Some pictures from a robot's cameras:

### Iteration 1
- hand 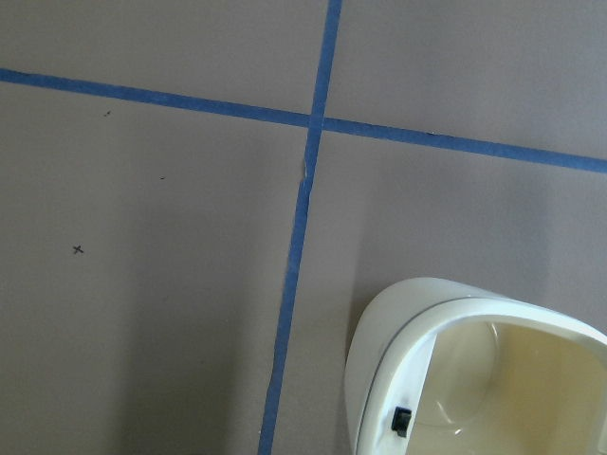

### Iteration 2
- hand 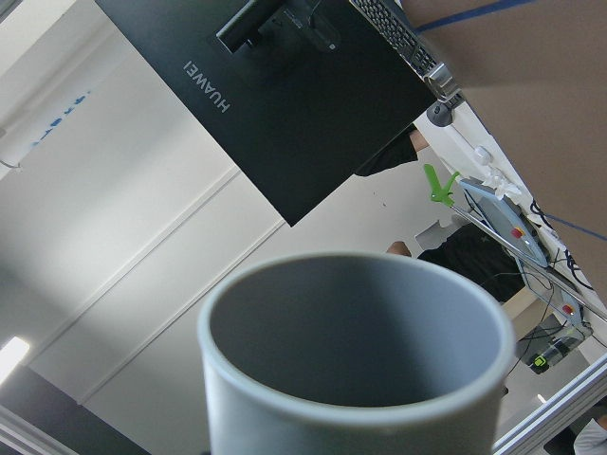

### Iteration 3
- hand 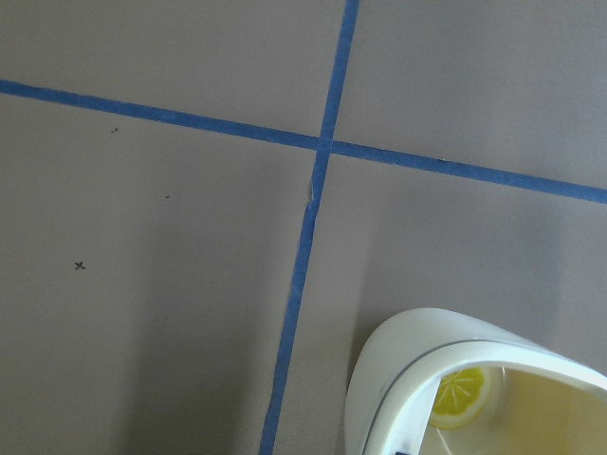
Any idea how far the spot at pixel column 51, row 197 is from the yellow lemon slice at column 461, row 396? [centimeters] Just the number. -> 34.4
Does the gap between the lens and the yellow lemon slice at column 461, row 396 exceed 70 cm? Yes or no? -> No
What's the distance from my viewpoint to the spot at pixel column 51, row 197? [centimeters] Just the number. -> 33.6
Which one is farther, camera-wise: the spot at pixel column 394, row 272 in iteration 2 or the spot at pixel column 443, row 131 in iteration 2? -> spot at pixel column 443, row 131 in iteration 2
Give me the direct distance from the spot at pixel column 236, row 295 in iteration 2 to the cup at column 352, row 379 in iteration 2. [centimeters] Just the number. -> 5.5
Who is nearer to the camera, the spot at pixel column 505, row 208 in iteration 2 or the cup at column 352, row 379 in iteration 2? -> cup at column 352, row 379 in iteration 2
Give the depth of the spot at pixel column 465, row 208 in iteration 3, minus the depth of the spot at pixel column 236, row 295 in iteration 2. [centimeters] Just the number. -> 20.3
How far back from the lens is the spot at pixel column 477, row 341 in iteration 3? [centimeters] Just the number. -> 20.3
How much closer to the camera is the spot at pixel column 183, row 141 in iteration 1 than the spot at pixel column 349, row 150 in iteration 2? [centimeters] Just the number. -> 37.4
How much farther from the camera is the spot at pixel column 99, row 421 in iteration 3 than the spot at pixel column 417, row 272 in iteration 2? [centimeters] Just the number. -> 20.2
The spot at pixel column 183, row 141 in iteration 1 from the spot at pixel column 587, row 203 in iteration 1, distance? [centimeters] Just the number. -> 31.5
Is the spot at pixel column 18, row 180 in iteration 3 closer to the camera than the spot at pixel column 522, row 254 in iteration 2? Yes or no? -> Yes
